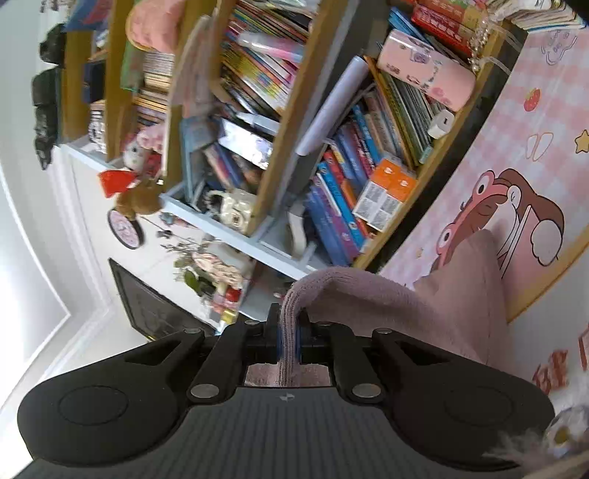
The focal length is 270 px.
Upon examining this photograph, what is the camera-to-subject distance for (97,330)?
92.30 inches

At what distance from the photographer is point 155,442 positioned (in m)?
0.037

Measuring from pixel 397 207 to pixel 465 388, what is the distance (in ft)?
1.730

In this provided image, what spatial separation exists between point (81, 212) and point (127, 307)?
3.569 feet

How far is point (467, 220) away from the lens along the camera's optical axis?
301 mm

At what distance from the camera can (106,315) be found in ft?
8.027

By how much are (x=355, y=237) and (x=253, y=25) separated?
558mm

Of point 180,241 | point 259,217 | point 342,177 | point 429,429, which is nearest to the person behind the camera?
point 429,429

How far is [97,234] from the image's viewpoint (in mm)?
1725

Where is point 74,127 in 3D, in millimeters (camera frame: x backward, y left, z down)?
(-745, 806, -451)

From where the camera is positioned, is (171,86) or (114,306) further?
(114,306)

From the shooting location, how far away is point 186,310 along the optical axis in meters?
1.794

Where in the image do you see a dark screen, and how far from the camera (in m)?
[155, 306], 1.986 m

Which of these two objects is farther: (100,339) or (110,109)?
(100,339)

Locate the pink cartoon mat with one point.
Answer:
(515,166)

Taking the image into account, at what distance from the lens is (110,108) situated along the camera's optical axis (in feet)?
2.077

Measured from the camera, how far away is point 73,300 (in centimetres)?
205.0

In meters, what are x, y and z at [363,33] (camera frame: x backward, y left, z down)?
(-0.437, -0.165, -0.449)

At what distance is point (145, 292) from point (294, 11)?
6.598 feet
